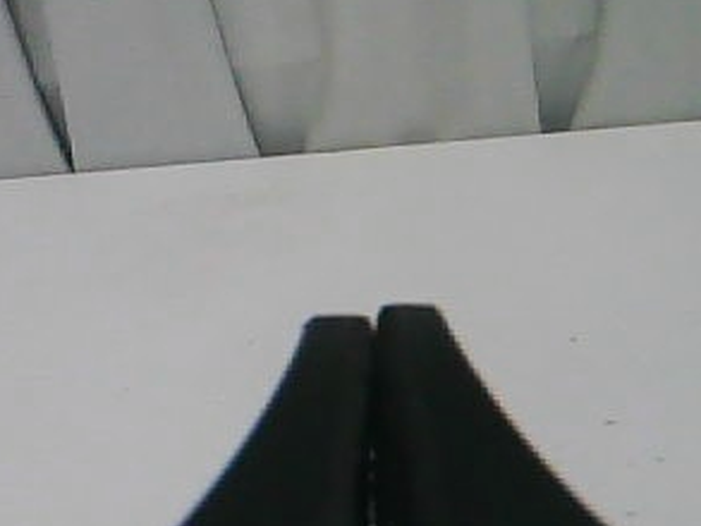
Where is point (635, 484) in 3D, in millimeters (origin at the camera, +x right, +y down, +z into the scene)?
(101, 77, 426)

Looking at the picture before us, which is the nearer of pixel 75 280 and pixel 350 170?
pixel 75 280

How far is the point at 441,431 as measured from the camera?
0.304ft

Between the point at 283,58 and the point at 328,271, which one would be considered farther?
the point at 283,58

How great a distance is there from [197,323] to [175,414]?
6.6 centimetres

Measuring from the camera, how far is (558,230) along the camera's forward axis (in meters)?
0.58

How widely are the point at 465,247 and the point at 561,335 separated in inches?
3.55

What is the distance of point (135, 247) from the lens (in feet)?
2.06

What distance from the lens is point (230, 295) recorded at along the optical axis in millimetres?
573

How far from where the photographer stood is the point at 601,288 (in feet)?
1.76

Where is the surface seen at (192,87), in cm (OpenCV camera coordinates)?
(-9.2, -10.1, 67.6)

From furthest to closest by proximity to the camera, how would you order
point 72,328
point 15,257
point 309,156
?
point 309,156, point 15,257, point 72,328

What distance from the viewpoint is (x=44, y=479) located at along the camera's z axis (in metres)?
0.48

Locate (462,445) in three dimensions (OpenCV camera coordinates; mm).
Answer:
(8, 14, 90)

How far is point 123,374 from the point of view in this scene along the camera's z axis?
1.743 feet

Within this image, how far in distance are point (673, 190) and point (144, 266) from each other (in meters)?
0.28

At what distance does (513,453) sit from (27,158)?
0.66 meters

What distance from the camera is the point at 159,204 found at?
2.187 ft

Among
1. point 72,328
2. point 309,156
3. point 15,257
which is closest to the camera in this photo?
point 72,328

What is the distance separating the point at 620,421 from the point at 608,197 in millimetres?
179

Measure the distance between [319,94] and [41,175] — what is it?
7.02 inches

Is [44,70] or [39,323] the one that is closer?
[39,323]

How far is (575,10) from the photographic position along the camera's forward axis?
0.63 metres
